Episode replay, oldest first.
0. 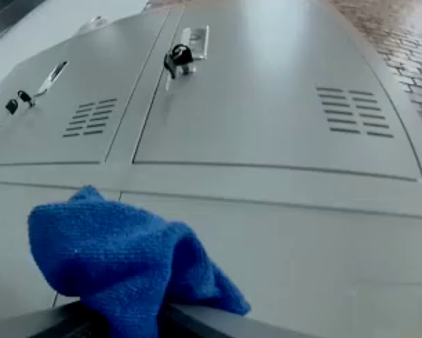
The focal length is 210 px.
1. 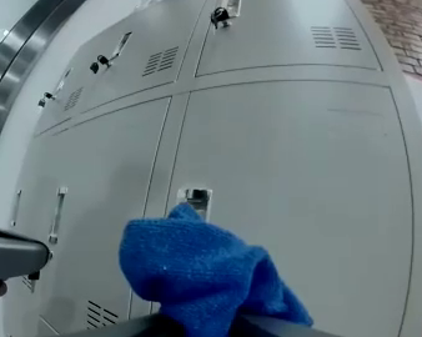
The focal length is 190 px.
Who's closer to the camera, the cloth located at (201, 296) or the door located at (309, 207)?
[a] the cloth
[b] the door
a
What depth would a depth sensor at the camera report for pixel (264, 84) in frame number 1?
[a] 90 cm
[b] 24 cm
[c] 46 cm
b
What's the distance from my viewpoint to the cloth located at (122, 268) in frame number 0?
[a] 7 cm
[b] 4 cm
a
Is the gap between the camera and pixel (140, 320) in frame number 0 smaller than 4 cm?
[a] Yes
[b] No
b
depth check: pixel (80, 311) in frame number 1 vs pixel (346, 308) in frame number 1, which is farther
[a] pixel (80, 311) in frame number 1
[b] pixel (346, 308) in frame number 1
a
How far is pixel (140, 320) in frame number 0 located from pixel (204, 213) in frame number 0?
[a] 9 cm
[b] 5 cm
a
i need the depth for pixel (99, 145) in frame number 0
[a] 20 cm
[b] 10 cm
a
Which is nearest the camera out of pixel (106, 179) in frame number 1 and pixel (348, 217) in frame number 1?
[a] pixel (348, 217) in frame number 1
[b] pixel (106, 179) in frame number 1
a
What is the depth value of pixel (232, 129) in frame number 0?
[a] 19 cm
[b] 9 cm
a
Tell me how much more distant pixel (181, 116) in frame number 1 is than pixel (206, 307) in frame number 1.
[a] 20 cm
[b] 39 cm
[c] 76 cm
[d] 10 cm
a
